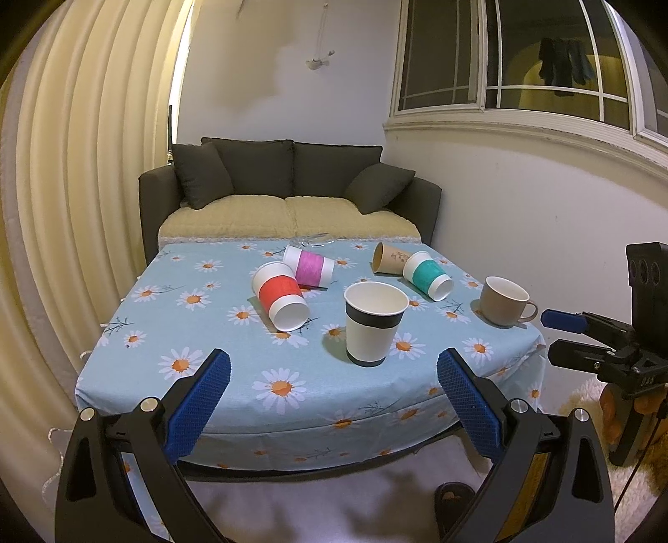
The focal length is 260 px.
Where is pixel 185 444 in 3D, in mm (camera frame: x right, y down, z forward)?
(-53, 58, 66)

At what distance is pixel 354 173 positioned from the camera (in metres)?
1.386

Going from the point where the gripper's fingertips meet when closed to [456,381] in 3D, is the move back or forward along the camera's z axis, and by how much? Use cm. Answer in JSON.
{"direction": "back", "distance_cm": 4.0}

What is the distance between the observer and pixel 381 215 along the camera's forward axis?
46.11 inches

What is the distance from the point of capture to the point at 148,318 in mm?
327

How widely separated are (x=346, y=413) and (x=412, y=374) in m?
0.099

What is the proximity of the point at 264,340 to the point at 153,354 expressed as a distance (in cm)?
15.9

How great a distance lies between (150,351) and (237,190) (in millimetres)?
1185

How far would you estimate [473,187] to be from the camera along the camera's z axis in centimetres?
90.3

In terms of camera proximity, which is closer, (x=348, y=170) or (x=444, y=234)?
(x=444, y=234)

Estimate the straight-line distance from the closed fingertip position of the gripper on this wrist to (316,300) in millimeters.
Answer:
315

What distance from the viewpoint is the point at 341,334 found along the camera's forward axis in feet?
1.207

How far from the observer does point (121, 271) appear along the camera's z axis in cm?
88.6

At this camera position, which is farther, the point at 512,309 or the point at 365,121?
the point at 365,121

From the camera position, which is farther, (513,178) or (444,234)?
(444,234)

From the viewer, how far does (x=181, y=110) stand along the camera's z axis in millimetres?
1131

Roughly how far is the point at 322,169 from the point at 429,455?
1.417m

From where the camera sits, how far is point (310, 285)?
47.4cm

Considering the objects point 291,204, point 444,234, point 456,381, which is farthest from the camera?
point 291,204

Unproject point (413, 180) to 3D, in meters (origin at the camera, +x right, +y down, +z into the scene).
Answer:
(0.383, -0.487, 1.159)

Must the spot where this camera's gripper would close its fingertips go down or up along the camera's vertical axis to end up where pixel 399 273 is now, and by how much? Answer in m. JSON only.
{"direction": "up", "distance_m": 0.049}

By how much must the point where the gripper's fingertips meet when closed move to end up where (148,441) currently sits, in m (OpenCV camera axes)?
(-0.053, 0.011, -0.083)

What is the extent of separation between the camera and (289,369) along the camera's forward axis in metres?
0.296

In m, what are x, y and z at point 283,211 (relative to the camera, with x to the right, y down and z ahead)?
(-0.226, -0.298, 1.081)

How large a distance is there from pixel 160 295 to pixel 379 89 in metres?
1.735

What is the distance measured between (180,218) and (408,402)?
39.28 inches

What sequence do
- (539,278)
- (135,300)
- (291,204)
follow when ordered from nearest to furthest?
1. (135,300)
2. (539,278)
3. (291,204)
